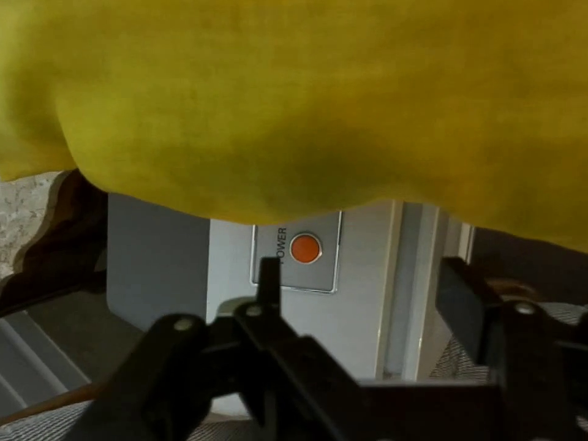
**Question:** is the orange button behind the spot at pixel (x=489, y=236) depth-wise
Answer yes or no.
**Answer:** no

